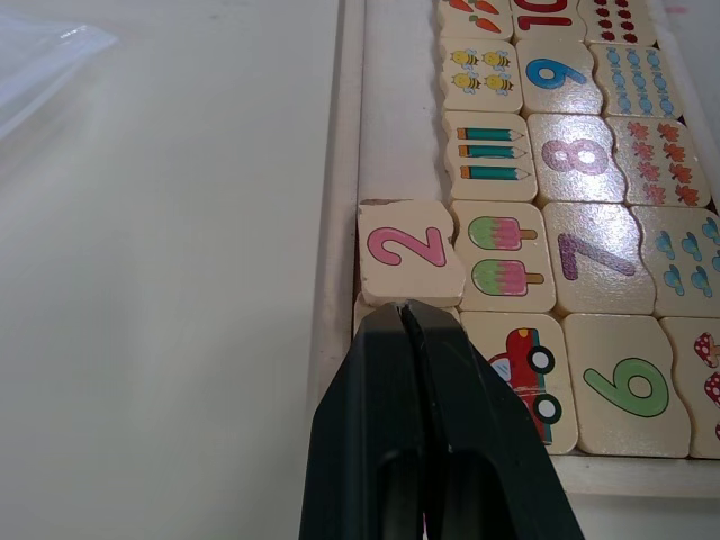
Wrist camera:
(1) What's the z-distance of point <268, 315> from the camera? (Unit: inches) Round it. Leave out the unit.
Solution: 5
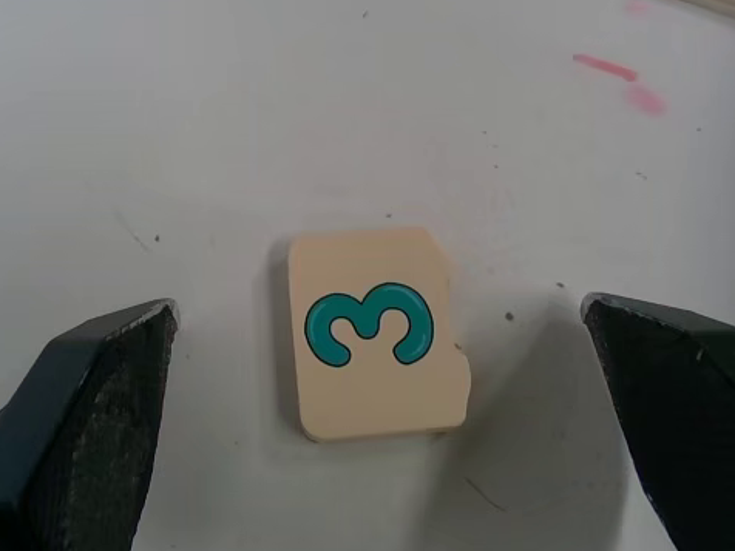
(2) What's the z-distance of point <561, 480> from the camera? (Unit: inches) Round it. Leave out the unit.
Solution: 4
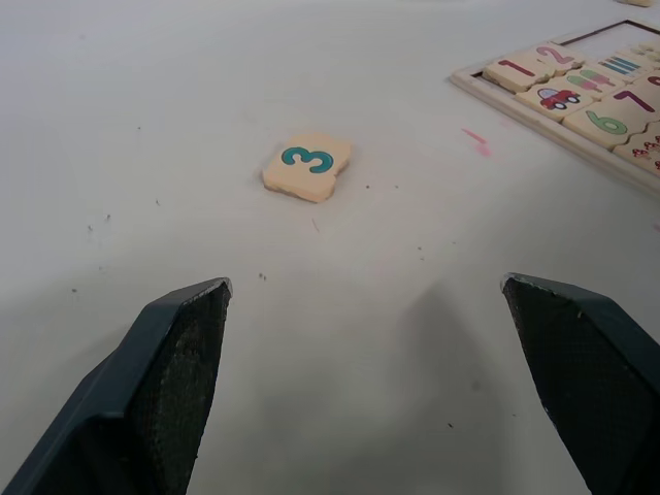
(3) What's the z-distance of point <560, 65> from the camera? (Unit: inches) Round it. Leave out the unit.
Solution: 9
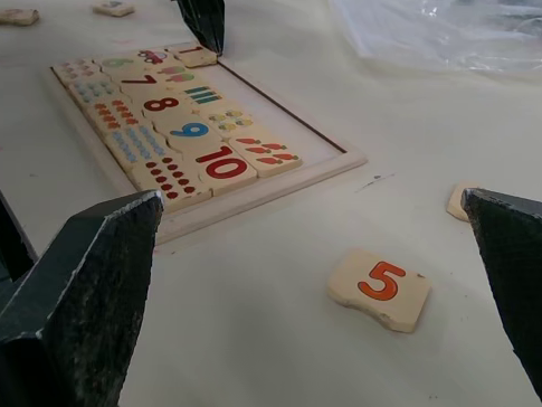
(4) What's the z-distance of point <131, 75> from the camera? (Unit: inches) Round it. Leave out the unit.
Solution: 12
